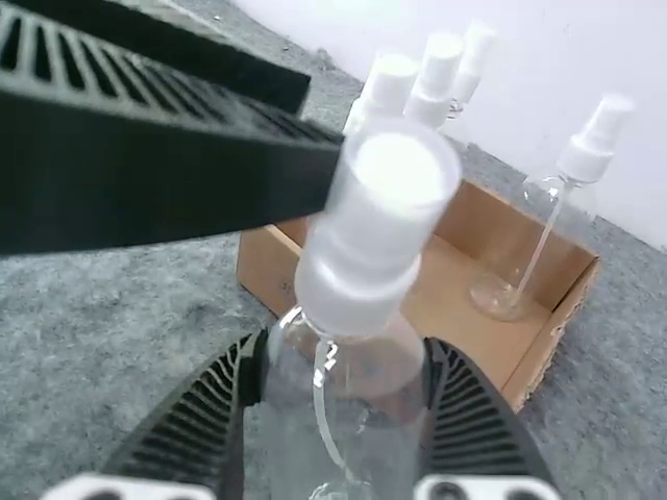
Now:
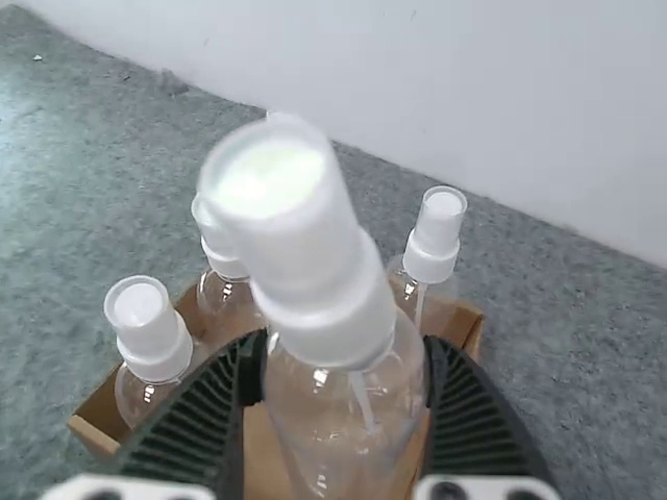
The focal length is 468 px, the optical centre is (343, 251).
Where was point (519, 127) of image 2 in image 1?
[640, 143]
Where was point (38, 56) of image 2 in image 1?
[217, 17]
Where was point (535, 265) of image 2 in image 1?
[632, 268]
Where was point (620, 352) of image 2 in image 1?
out of view
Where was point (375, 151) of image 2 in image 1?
[491, 150]
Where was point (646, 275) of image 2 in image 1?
out of view
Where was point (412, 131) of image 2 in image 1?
[533, 135]
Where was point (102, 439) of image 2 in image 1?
[276, 228]
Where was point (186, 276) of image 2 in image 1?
hidden
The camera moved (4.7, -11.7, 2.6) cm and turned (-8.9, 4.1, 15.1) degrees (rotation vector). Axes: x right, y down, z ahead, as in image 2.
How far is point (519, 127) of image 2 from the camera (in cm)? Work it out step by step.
Match in image 1: (640, 143)
Lens distortion: small
With the camera's turn undone = (640, 143) rotated by (8.9, -4.1, -15.1) degrees = (564, -3)
Parallax in y = -3 - 127 = -130 px
Pixels from centre = -3 - 251 = -254 px
Depth = (focal length · move down - pixels from centre · move ahead) / parallax = (468 · (-11.7) - (-254) · 2.6) / (-130) = (-5475.6 - (-660.4)) / (-130) = -4815.2 / (-130) = 37.0 cm
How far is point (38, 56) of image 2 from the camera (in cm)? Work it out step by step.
Match in image 1: (217, 17)
Lens distortion: small
With the camera's turn undone = (217, 17) rotated by (8.9, -4.1, -15.1) degrees = (93, -37)
Parallax in y = -37 - 56 = -93 px
Pixels from centre = -37 - 251 = -288 px
Depth = (focal length · move down - pixels from centre · move ahead) / parallax = (468 · (-11.7) - (-288) · 2.6) / (-93) = (-5475.6 - (-748.8)) / (-93) = -4726.8 / (-93) = 50.8 cm
